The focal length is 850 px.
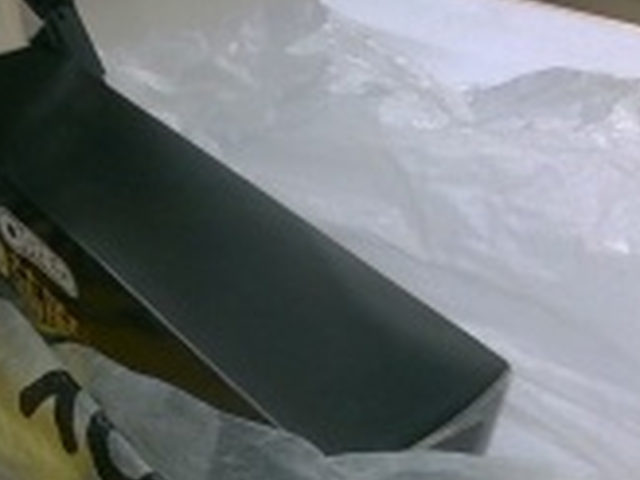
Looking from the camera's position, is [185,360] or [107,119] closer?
[185,360]

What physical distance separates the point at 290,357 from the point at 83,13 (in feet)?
0.887

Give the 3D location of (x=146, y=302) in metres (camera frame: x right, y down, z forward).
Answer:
(-0.037, 0.013, 0.176)

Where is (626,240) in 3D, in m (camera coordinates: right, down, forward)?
(0.115, 0.001, 0.337)

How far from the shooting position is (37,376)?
170 mm

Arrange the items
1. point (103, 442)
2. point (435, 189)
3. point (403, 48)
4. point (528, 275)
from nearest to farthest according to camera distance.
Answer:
point (103, 442) → point (528, 275) → point (435, 189) → point (403, 48)

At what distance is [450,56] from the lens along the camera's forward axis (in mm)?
521

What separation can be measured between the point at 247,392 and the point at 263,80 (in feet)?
1.075

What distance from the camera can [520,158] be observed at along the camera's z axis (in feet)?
1.299

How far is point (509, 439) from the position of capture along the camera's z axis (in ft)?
0.800

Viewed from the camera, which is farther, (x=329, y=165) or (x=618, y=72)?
(x=618, y=72)

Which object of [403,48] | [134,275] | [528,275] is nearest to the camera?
[134,275]

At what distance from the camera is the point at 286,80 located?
46.6 centimetres

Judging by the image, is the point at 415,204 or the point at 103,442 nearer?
the point at 103,442

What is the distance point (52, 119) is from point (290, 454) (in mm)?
139

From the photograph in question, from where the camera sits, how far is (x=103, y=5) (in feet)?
1.272

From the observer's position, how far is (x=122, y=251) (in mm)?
192

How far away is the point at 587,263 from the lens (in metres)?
0.323

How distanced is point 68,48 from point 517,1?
1.365 feet

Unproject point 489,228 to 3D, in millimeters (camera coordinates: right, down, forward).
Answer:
(66, -4, 346)

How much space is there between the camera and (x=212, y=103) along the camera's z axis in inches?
17.46

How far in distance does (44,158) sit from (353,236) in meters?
0.151

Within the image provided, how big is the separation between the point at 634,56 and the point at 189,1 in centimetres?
25.8
